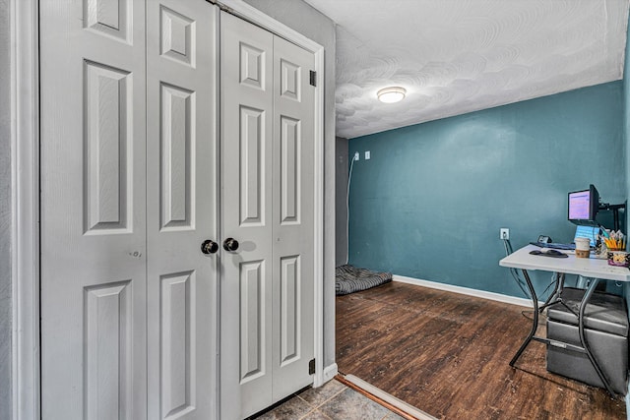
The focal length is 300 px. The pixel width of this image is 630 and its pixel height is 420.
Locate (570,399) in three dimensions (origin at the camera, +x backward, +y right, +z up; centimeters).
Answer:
(-169, 145, -108)

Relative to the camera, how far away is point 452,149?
12.4 feet

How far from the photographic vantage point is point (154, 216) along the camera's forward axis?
3.76ft

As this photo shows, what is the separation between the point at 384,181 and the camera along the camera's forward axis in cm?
449

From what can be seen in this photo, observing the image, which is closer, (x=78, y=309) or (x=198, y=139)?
(x=78, y=309)

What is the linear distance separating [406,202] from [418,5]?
283cm

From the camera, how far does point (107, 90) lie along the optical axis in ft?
3.43

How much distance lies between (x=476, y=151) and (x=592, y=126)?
1.02m

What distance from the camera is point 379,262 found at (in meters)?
4.56

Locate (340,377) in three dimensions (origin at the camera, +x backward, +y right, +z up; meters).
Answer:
(-1.85, 0.16, -1.04)

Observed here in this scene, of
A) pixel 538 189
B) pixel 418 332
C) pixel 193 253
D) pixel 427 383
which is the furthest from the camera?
pixel 538 189

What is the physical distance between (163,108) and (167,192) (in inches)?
13.0

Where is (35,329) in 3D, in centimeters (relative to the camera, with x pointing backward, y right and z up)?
(-92, -86, -37)

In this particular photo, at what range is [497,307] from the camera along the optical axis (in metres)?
3.21

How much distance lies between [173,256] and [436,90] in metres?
2.90

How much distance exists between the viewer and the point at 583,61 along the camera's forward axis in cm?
238

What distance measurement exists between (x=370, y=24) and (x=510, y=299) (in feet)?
10.5

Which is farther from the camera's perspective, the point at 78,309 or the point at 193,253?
the point at 193,253

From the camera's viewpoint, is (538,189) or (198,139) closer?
(198,139)

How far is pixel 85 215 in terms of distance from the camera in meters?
1.00

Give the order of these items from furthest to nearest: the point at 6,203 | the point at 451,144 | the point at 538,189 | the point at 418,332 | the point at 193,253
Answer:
the point at 451,144 > the point at 538,189 > the point at 418,332 > the point at 193,253 > the point at 6,203

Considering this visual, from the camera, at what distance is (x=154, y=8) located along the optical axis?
1.13m

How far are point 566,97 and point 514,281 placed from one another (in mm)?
1982
